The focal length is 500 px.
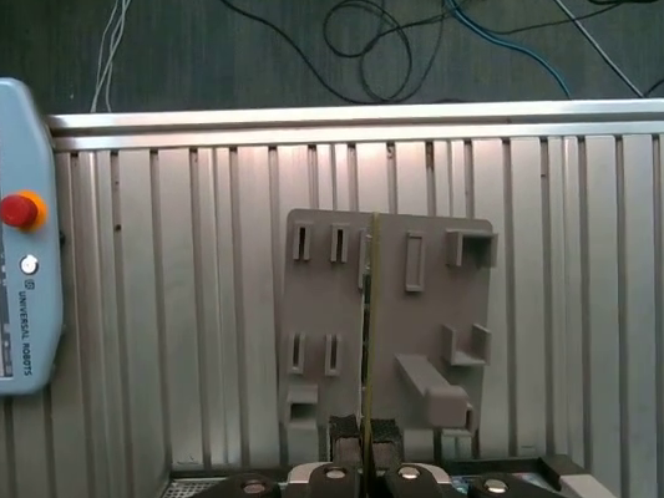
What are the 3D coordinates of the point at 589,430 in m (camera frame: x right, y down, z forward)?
(0.269, 0.189, 0.511)

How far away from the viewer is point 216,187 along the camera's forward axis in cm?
49.7

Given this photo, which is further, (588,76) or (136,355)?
(588,76)

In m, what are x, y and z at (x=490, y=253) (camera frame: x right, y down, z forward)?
(0.149, 0.004, 0.465)

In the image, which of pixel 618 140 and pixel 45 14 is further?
pixel 45 14

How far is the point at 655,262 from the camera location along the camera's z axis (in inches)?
20.08

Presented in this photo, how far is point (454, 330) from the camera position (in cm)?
46.5

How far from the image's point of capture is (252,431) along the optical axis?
50.0cm

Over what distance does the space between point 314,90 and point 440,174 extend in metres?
0.892

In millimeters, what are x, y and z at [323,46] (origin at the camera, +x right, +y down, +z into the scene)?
(-23, -536, 1307)

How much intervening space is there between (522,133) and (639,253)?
175mm

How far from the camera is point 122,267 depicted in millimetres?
496

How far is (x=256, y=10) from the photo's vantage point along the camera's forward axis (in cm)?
129.9

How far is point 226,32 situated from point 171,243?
99.1 centimetres

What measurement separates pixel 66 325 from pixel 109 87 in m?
1.001

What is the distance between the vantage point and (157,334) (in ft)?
1.624

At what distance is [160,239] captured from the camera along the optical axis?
0.496 m

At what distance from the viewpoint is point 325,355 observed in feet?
1.571

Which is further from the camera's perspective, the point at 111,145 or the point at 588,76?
the point at 588,76

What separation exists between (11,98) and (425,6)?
3.742 feet

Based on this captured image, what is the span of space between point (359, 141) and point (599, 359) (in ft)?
1.103
